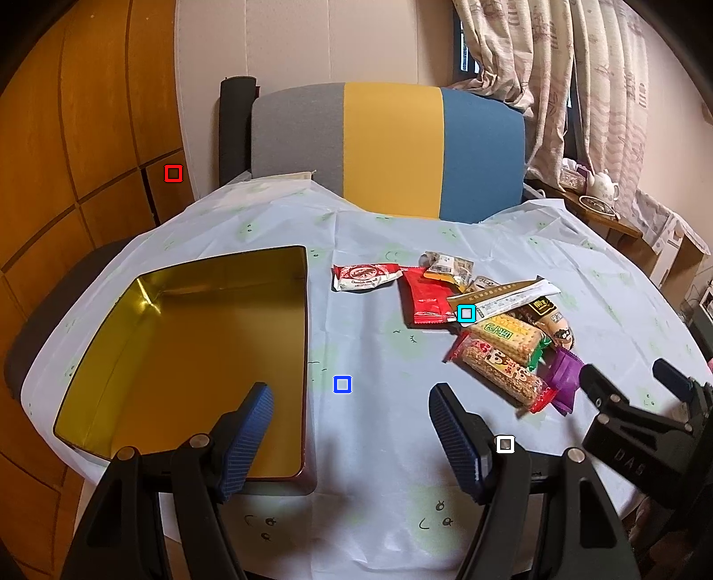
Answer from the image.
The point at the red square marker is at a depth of one hundred five centimetres.
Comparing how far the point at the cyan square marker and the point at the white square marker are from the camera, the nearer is the point at the white square marker.
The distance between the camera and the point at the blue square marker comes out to twenty-four centimetres.
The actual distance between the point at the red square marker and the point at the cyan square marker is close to one hundred forty-seven centimetres.
